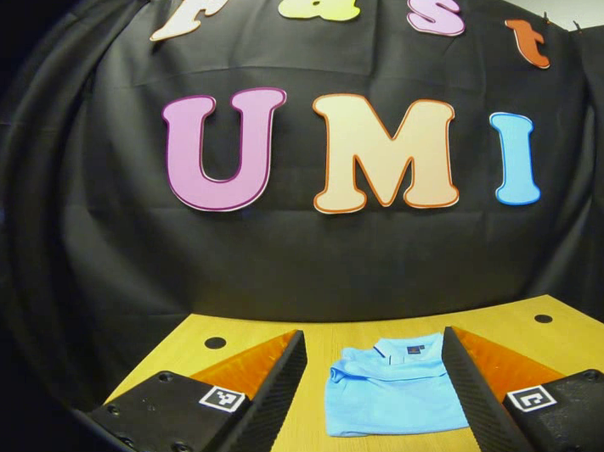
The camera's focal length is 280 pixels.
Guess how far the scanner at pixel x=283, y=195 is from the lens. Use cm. I can't spot any scanner.
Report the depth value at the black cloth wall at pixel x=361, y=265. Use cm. About 59.1 centimeters.
